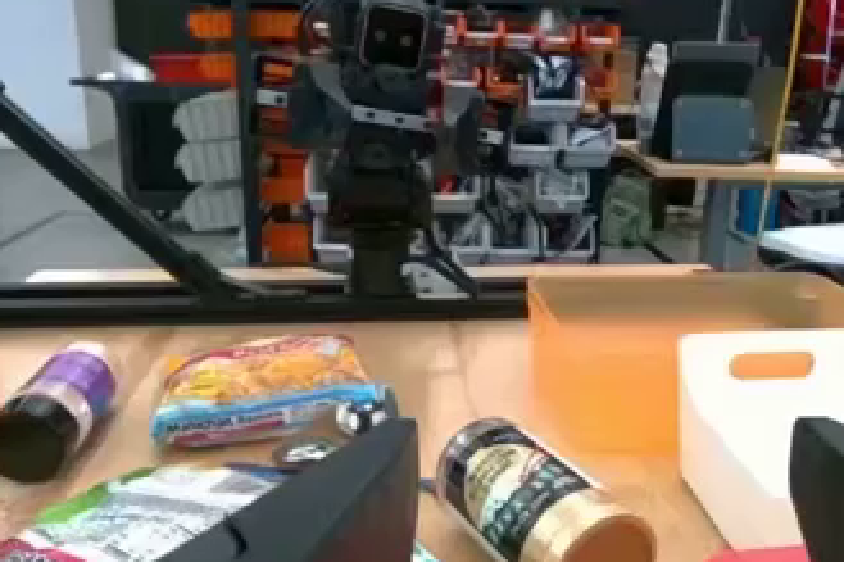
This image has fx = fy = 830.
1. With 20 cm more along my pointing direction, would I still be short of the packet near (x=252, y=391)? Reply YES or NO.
YES
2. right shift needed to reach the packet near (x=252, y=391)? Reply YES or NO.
NO
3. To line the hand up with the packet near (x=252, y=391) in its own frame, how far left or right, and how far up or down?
left 17.8 cm, down 17.2 cm
